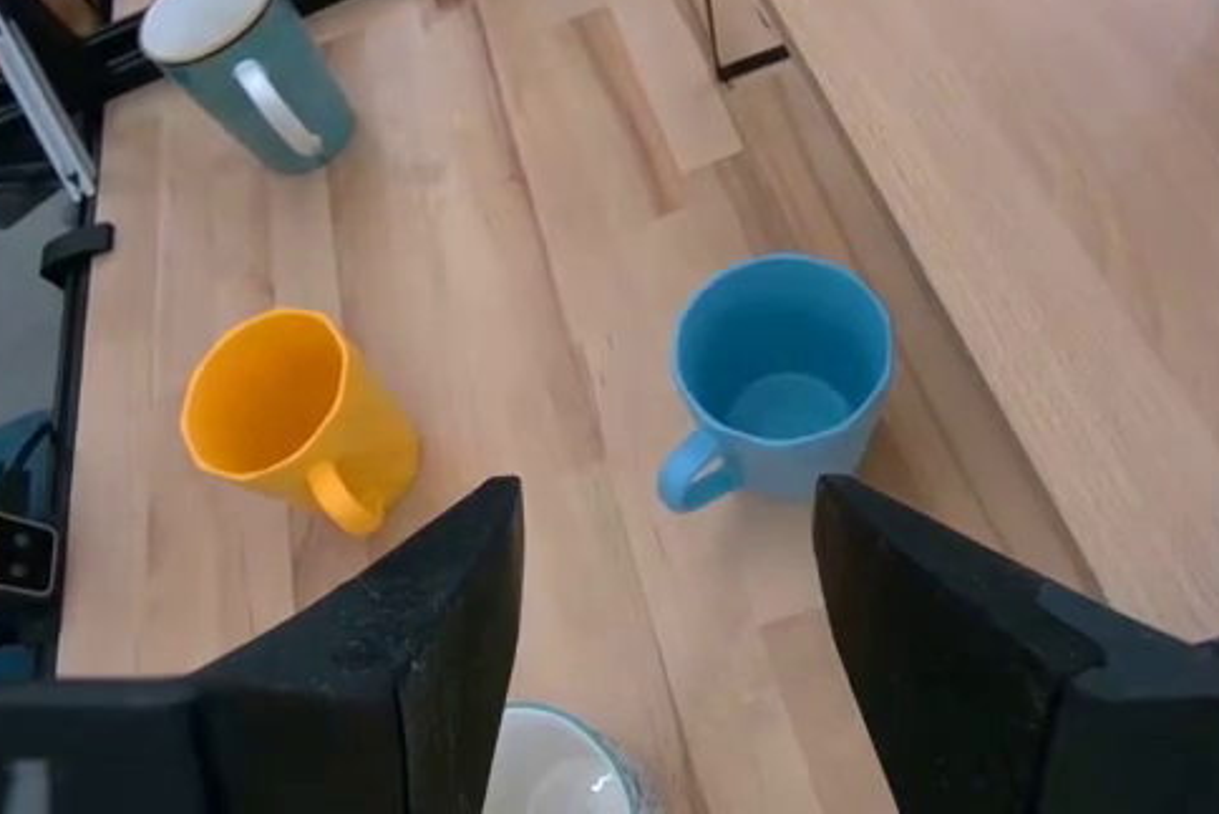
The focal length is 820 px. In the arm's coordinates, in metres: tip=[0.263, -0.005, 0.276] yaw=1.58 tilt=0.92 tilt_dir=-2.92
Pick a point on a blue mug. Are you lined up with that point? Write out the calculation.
Blue mug: at (782, 381)
Spot straight below the gripper: (800, 740)
Offset right in the picture ≈ 0.012 m (as if seen from straight overhead; perspective puts the point's pixel left of the landing spot)
Offset up in the picture ≈ 0.166 m
Picture right, in the arm's axes = (cos(yaw), sin(yaw)) = (cos(1.58), sin(1.58)) = (-0.009, 1.000)
Picture up, in the arm's axes = (-sin(yaw), cos(yaw)) = (-1.000, -0.009)
Move = offset right * picture right + offset up * picture up = 0.012 * (-0.009, 1.000) + 0.166 * (-1.000, -0.009) = (-0.166, 0.011) m
Goal = tip + move = (0.263, -0.005) + (-0.166, 0.011) = (0.097, 0.006) m
Distance to move = sqrt((-0.166)^2 + 0.011^2) = 0.166 m
Lined up (within 0.02 m)? 0.166 >= 0.02, so no
